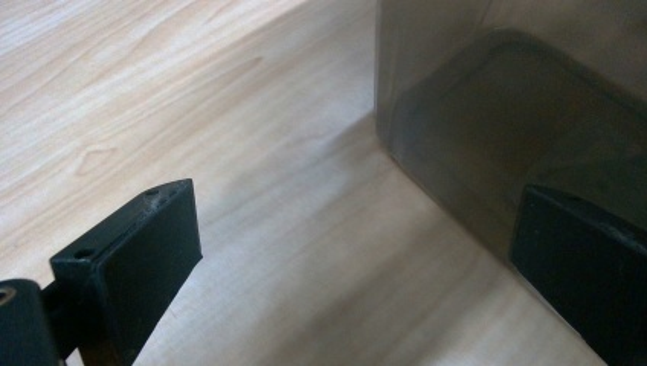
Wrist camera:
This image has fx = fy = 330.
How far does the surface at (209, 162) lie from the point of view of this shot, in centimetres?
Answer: 16.3 cm.
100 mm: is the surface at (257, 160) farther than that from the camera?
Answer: Yes.
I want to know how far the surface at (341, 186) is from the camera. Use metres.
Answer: 0.156 m.
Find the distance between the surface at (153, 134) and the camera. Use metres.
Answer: 0.171 m.
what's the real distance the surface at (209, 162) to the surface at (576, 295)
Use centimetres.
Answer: 14.8 cm.
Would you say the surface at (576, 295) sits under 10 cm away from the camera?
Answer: Yes.
